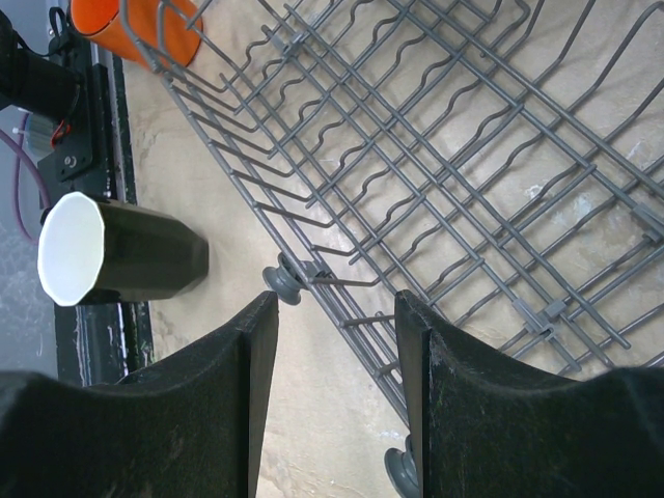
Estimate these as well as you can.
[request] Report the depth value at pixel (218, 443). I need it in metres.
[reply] Its depth is about 0.075 metres.
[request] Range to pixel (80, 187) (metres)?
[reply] Looks like 0.474 metres.
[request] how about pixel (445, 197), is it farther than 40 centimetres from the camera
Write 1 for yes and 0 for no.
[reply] 0
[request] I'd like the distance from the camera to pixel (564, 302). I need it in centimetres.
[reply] Close to 24.4 centimetres.
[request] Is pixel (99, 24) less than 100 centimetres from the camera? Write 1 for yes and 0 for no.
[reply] 1
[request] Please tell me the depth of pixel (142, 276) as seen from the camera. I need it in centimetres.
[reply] Roughly 31.2 centimetres.
